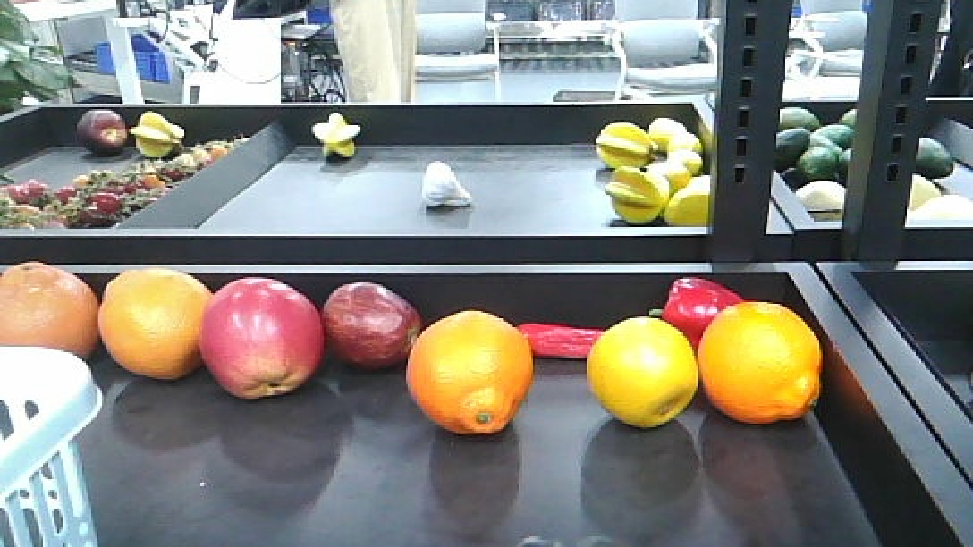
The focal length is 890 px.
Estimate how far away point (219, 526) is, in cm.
57.5
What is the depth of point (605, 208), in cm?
123.3
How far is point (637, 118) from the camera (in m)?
1.536
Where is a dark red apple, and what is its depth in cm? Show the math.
Position in the image: (101, 131)
Endpoints: (102, 109), (102, 154)
Apparent size = 154 − 109 = 45 px
Actual size ≈ 7.2 cm
Depth = focal length × actual size / apparent size = 890 × 7.2 / 45 = 142.4 cm
